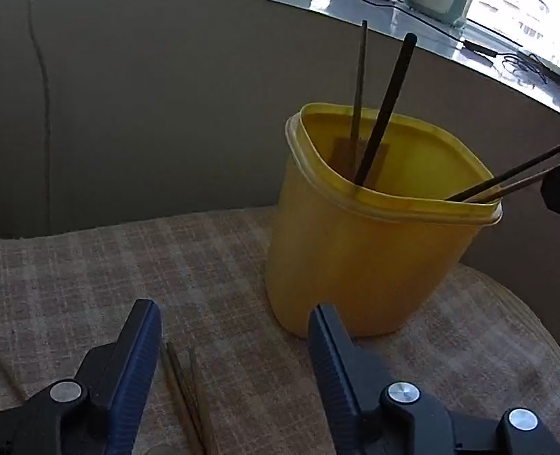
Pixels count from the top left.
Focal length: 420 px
<question>I'm trying to tell which is farther from the camera, the surface at (175, 37) or the surface at (179, 155).</question>
<answer>surface at (179, 155)</answer>
<question>Camera-wise, the surface at (264, 318) or the surface at (556, 225), which is closer?</question>
<answer>surface at (264, 318)</answer>
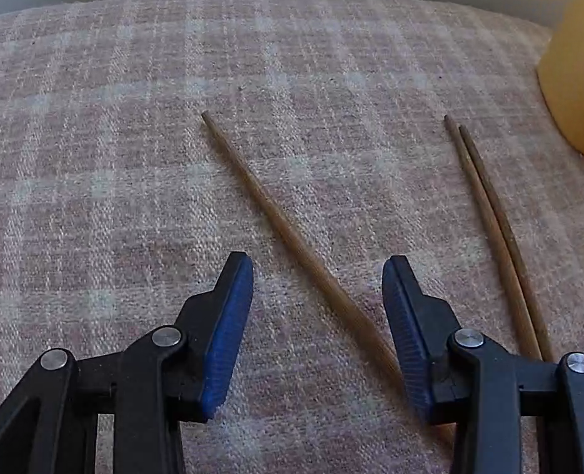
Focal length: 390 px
<question>Camera-wise, the surface at (422, 390) or the surface at (227, 77), which is closer?</question>
<answer>surface at (422, 390)</answer>
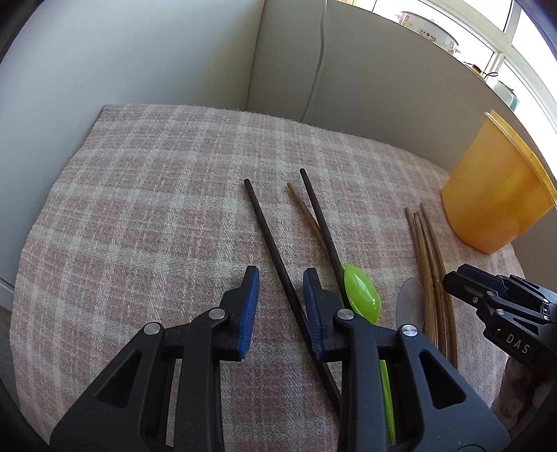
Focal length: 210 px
<question>Camera-wise, the surface at (315, 152) or the surface at (265, 38), which is closer?</question>
<answer>surface at (315, 152)</answer>
